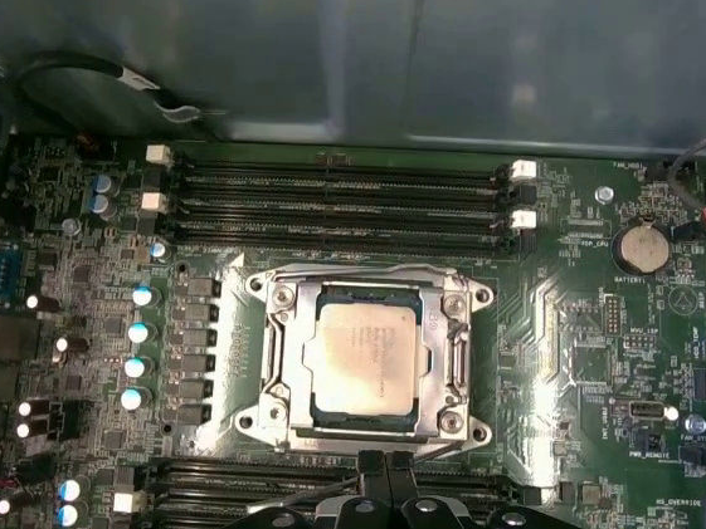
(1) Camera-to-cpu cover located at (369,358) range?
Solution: approximately 7.7 in
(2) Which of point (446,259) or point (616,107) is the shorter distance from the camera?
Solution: point (616,107)
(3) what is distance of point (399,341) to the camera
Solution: approximately 7.7 in
